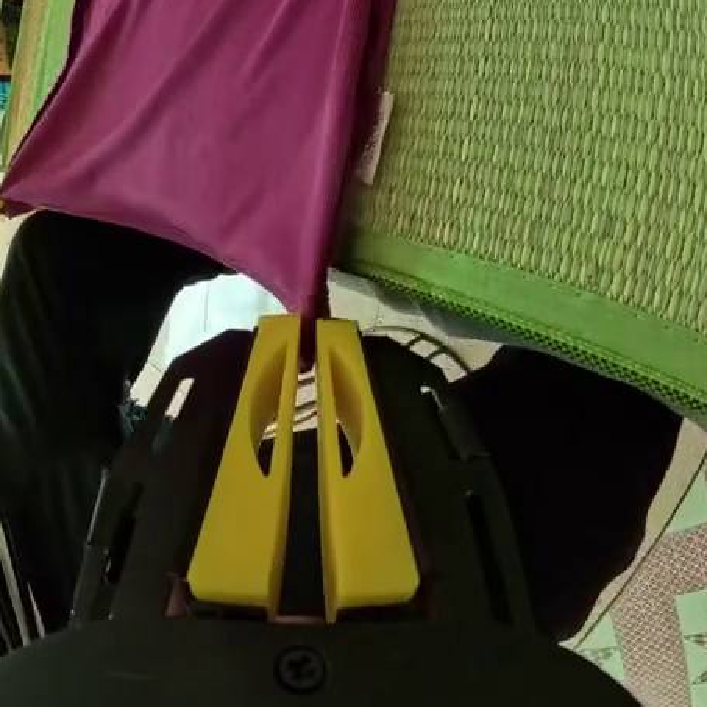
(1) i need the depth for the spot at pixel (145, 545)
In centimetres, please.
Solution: 6.2 centimetres.
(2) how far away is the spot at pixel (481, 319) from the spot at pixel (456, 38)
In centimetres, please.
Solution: 11.2 centimetres.
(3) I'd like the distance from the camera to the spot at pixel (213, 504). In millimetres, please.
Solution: 70 millimetres.
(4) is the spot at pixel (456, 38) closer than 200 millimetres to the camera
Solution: Yes.
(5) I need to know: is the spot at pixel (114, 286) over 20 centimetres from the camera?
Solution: Yes.
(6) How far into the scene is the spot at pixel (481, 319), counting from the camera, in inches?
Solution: 6.3 inches.
